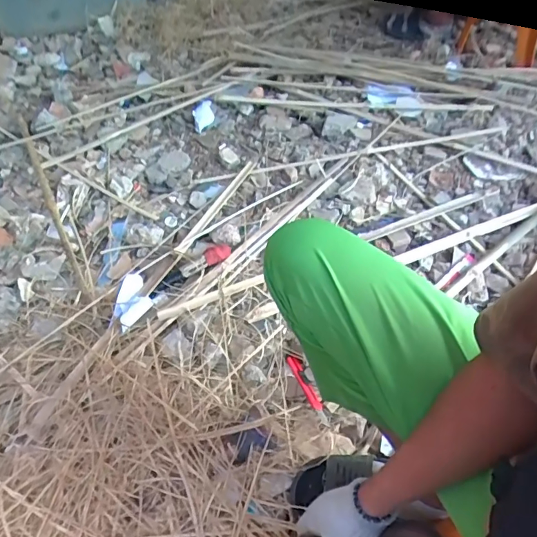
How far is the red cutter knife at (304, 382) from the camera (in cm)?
88.4
